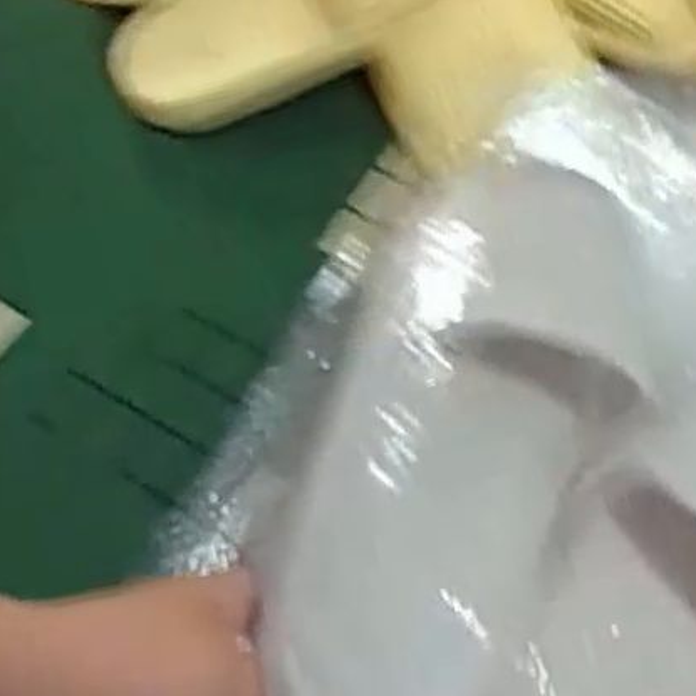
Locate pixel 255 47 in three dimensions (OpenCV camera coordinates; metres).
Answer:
(-0.052, -0.169, 0.624)

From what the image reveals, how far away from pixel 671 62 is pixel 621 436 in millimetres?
264

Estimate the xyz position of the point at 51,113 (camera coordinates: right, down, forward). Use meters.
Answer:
(-0.182, -0.144, 0.683)

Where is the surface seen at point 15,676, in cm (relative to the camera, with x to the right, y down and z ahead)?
(-11.5, 11.1, 41.8)

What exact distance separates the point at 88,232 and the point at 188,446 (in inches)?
8.13

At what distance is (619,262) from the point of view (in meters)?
0.521

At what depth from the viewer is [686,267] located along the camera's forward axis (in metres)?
0.533

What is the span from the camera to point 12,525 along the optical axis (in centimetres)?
54.6

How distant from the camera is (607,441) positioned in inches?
17.97

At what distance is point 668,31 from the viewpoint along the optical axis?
61.5 cm

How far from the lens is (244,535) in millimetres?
506

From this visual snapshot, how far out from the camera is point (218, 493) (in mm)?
520

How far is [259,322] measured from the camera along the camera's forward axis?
57.1 centimetres

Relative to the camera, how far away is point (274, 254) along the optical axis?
2.232 ft
